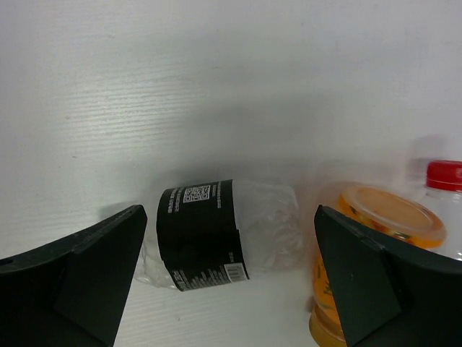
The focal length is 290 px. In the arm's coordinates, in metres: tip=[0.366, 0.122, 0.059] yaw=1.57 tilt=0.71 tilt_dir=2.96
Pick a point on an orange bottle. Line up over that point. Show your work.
Orange bottle: pixel (379, 212)
Where the gripper would land: (228, 212)
Offset right in the picture ≈ 0.089 m
Offset up in the picture ≈ -0.007 m
Picture right, in the arm's axes = (cos(yaw), sin(yaw)) = (cos(1.57), sin(1.57)) = (0.001, 1.000)
Picture up, in the arm's axes = (-sin(yaw), cos(yaw)) = (-1.000, 0.001)
Move = offset right × picture right + offset up × picture up = 0.089 × (0.001, 1.000) + (-0.007) × (-1.000, 0.001) = (0.007, 0.089) m
Target = tip + move = (0.366, 0.122) + (0.007, 0.089) = (0.373, 0.211) m
Length of the move = √(0.007² + 0.089²) = 0.089 m
Lined up already (within 0.02 m)? 0.089 ≥ 0.02, so no
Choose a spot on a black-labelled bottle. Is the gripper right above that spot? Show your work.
Black-labelled bottle: pixel (206, 234)
Where the gripper would land: (228, 212)
Offset right in the picture ≈ -0.012 m
Offset up in the picture ≈ -0.010 m
Picture right, in the arm's axes = (cos(yaw), sin(yaw)) = (cos(1.57), sin(1.57)) = (0.001, 1.000)
Picture up, in the arm's axes = (-sin(yaw), cos(yaw)) = (-1.000, 0.001)
Move = offset right × picture right + offset up × picture up = -0.012 × (0.001, 1.000) + (-0.010) × (-1.000, 0.001) = (0.010, -0.012) m
Target = tip + move = (0.366, 0.122) + (0.010, -0.012) = (0.376, 0.110) m
Length of the move = √(0.010² + (-0.012)²) = 0.016 m
Lined up (within 0.02 m)? 0.016 < 0.02, so yes
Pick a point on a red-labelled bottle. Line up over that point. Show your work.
Red-labelled bottle: pixel (444, 188)
Where the gripper would land: (228, 212)
Offset right in the picture ≈ 0.151 m
Offset up in the picture ≈ 0.001 m
Picture right, in the arm's axes = (cos(yaw), sin(yaw)) = (cos(1.57), sin(1.57)) = (0.001, 1.000)
Picture up, in the arm's axes = (-sin(yaw), cos(yaw)) = (-1.000, 0.001)
Move = offset right × picture right + offset up × picture up = 0.151 × (0.001, 1.000) + 0.001 × (-1.000, 0.001) = (-0.001, 0.151) m
Target = tip + move = (0.366, 0.122) + (-0.001, 0.151) = (0.365, 0.273) m
Length of the move = √((-0.001)² + 0.151²) = 0.151 m
Lined up already (within 0.02 m)? 0.151 ≥ 0.02, so no
